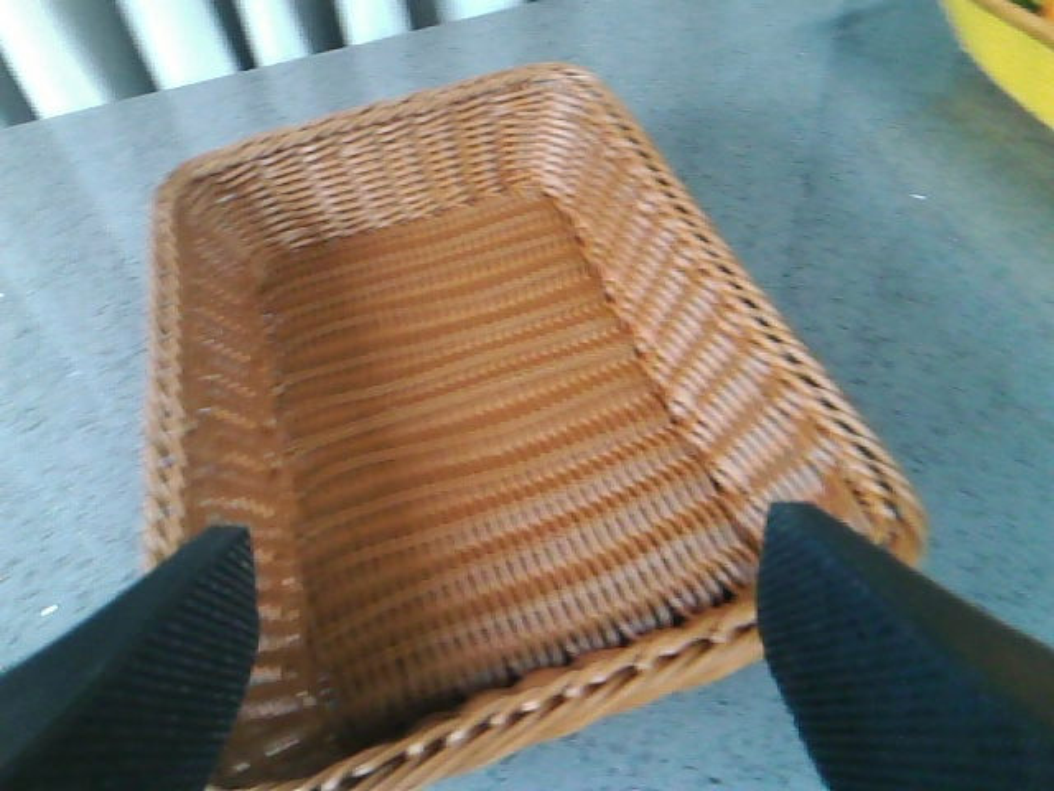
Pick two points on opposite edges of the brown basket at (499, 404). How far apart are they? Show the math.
True size ≈ 24.1 cm
Opposite edges: (148, 522), (780, 318)
Apparent size = √((780 - 148)² + (522 - 318)²) = 664 px
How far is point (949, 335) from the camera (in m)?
0.382
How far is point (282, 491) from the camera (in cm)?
34.3
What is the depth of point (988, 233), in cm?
42.3
